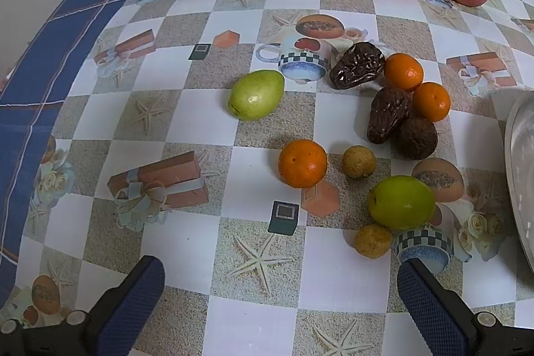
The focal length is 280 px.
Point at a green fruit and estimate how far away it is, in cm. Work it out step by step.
Position in the image: (256, 94)
Edge pixels: (230, 95), (282, 95)
Span in the image = 282 - 230 = 52 px
Physical span ~ 4.2 cm
Distance = focal length * physical span / span in the image = 280 * 4.2 / 52 = 22.6 cm
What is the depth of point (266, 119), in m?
0.241
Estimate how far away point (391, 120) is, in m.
0.206
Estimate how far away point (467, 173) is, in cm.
20.9
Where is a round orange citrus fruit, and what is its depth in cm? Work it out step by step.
Position in the image: (302, 160)
Edge pixels: (302, 139), (302, 188)
Span in the image = 188 - 139 = 49 px
Physical span ~ 3.5 cm
Distance = focal length * physical span / span in the image = 280 * 3.5 / 49 = 20.0 cm
